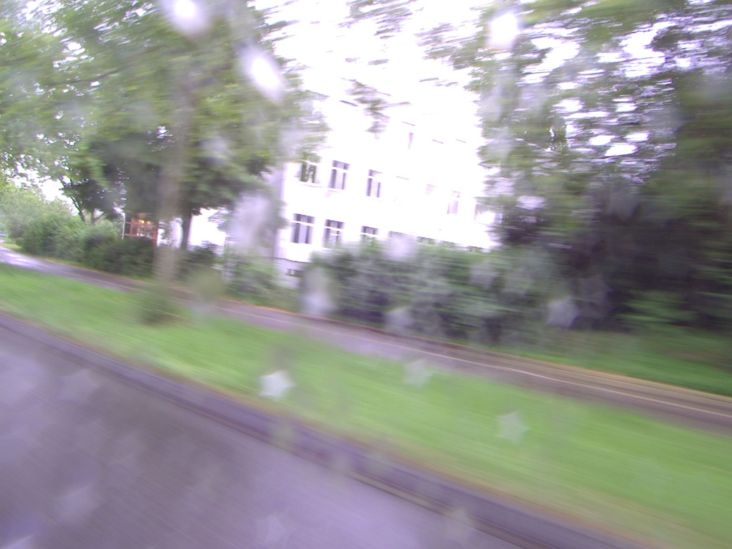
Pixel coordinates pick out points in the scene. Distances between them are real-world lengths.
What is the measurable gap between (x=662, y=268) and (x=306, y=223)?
26.8 m

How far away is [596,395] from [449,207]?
3575 centimetres

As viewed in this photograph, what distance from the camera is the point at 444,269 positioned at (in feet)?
40.9

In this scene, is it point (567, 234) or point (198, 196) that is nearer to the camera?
point (567, 234)

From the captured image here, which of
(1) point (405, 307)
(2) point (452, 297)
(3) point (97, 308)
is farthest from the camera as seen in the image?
(1) point (405, 307)

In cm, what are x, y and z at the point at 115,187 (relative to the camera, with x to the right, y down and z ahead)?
(-1217, -406, 2210)

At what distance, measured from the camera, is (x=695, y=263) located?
14.4m

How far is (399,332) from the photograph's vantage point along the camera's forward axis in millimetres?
12756

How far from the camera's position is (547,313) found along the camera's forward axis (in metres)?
11.7

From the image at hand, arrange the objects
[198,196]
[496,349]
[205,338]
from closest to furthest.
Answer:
1. [205,338]
2. [496,349]
3. [198,196]

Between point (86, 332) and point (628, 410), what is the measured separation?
8.03 metres

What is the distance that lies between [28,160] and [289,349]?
92.6 ft

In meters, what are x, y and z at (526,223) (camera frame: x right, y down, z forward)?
(5.15, -1.54, 14.45)

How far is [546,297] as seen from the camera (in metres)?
11.3

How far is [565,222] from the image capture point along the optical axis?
11272mm

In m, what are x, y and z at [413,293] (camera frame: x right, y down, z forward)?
(1.29, 0.50, 12.33)

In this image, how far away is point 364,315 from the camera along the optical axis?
14.4 metres

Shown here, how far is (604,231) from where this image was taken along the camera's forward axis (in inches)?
477

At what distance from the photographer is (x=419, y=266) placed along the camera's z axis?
13.2 m

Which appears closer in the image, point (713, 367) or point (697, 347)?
point (713, 367)

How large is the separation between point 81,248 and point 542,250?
28.5 meters

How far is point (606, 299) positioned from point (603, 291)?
1.25 feet

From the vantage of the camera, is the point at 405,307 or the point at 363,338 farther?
the point at 405,307
